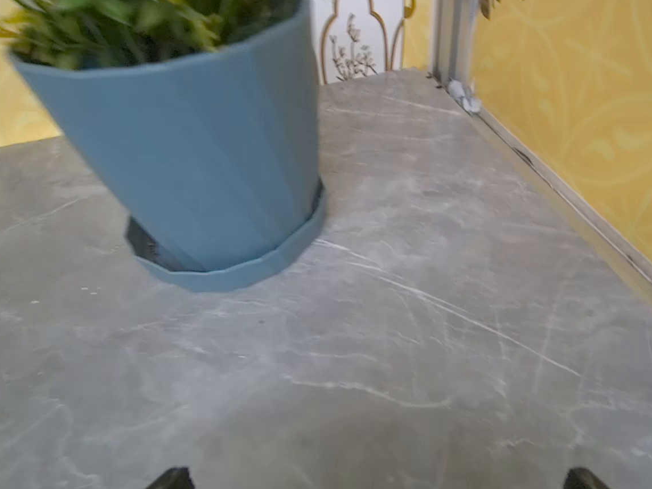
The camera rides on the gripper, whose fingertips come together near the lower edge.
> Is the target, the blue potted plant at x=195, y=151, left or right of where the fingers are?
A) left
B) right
A
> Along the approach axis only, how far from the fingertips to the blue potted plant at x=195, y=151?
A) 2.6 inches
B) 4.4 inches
B
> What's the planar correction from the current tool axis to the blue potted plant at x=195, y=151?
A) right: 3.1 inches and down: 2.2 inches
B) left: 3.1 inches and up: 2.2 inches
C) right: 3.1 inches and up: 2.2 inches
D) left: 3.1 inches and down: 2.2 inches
B
